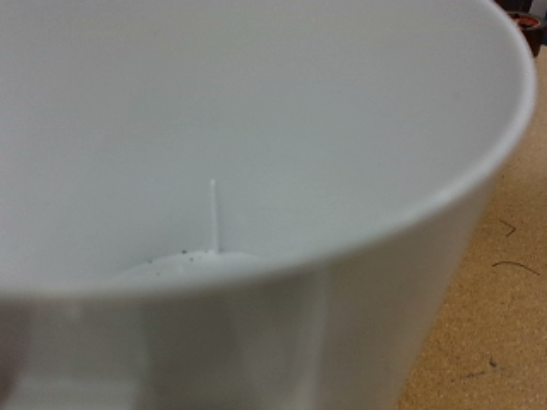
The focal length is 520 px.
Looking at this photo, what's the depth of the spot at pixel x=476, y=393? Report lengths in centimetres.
Depth: 37.5 cm.
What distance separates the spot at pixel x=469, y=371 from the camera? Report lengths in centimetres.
39.0 cm from the camera.
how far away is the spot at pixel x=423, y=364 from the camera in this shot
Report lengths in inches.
Looks like 15.6 in.
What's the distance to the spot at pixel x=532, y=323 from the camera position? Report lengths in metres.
I'd estimate 0.424 m.
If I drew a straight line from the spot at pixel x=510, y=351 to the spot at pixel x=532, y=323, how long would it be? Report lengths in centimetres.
roughly 3.8 cm
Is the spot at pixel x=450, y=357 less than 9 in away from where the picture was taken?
no
